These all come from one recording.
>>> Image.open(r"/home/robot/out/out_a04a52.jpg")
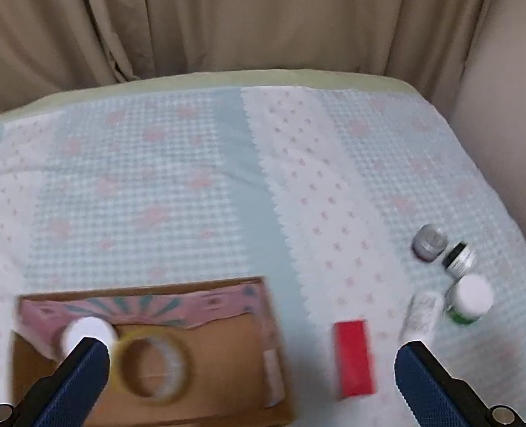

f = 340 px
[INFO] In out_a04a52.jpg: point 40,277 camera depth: 445 mm
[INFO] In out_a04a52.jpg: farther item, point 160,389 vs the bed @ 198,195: the bed @ 198,195
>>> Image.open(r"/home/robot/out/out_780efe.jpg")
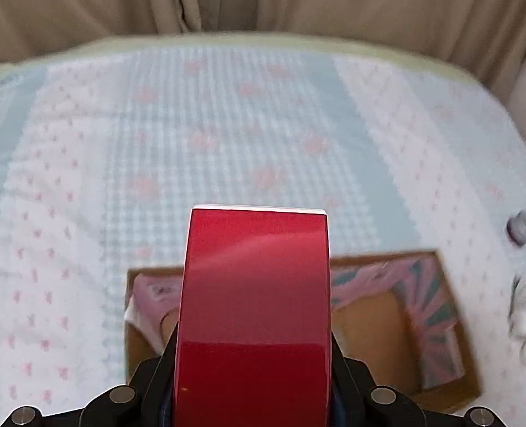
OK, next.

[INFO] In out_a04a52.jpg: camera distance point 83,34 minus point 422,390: 578 mm
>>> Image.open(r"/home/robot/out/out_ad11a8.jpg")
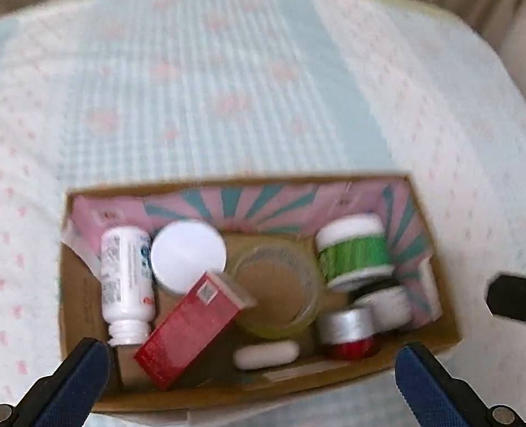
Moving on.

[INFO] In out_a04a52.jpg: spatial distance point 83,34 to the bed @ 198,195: 531 mm
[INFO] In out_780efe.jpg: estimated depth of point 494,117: 698 mm
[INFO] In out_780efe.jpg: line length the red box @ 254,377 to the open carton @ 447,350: 307 mm
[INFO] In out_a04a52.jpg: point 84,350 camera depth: 90 mm
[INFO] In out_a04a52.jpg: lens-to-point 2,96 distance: 716 mm
